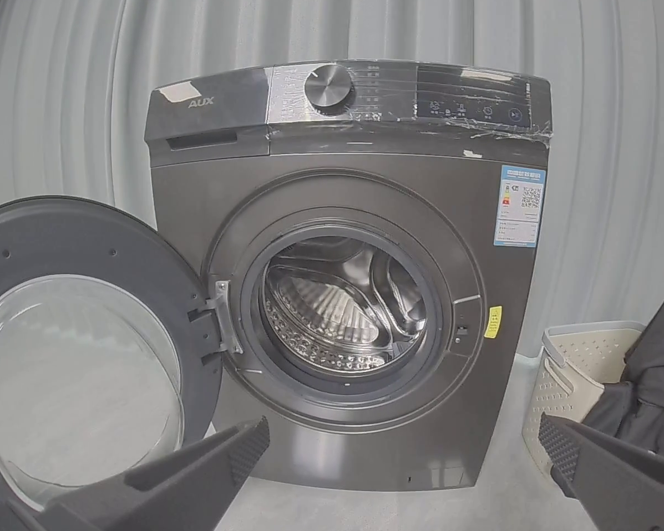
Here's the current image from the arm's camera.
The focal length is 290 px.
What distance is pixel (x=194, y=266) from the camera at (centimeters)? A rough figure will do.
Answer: 47 cm.
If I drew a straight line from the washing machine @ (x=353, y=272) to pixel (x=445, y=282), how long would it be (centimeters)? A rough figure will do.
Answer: 35 cm.
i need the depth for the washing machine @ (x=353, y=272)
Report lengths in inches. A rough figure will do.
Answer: 29 in.
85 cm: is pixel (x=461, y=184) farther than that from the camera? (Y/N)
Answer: N.
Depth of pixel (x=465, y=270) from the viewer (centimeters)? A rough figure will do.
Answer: 39 cm.
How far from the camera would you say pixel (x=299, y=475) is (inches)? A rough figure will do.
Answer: 23 in.
